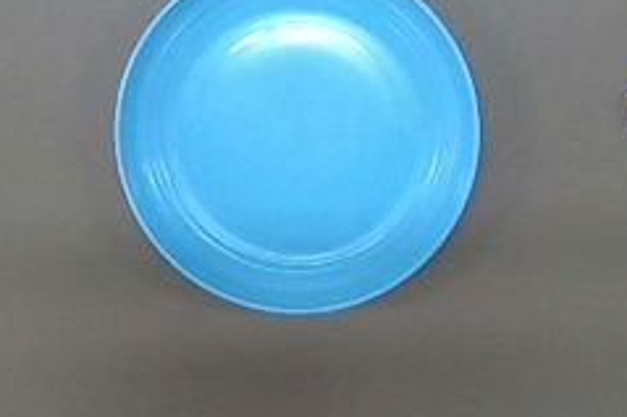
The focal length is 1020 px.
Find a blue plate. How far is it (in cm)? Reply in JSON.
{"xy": [295, 100], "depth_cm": 56.8}
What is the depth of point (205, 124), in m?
0.570
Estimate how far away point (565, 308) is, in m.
0.580
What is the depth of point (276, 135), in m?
0.569
